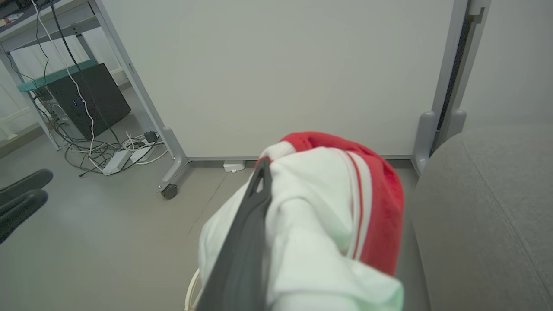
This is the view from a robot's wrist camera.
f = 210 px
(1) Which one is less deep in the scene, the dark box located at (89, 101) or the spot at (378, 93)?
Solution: the spot at (378, 93)
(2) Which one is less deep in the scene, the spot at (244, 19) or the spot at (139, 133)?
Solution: the spot at (244, 19)
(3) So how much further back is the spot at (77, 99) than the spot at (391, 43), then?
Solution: approximately 95.9 centimeters
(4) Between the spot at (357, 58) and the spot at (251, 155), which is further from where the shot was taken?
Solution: the spot at (251, 155)
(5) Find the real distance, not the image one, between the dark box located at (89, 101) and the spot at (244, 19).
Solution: approximately 171.4 centimeters
